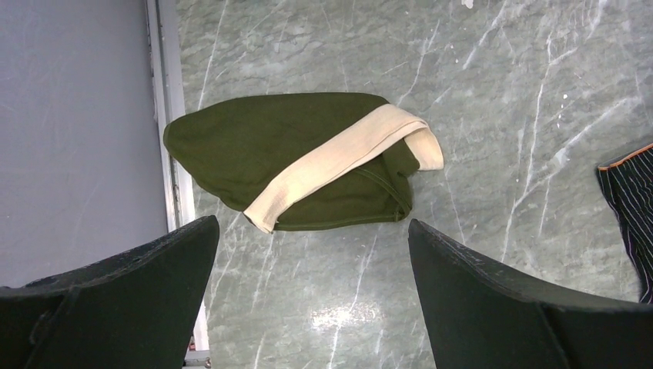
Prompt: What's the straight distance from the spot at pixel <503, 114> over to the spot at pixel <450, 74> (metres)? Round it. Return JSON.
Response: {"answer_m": 0.07}

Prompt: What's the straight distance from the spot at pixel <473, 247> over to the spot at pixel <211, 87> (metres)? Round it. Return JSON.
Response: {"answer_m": 0.34}

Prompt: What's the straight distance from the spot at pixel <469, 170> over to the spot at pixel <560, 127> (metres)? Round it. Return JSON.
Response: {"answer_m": 0.10}

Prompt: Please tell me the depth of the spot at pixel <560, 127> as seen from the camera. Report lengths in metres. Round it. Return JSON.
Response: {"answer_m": 0.33}

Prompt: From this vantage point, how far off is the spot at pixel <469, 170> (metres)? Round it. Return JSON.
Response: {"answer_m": 0.34}

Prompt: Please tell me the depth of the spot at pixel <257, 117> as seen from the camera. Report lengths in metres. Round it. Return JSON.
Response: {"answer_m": 0.35}

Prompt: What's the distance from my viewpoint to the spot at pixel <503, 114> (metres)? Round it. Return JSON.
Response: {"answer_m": 0.34}

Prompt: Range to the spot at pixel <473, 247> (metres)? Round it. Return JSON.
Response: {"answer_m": 0.34}

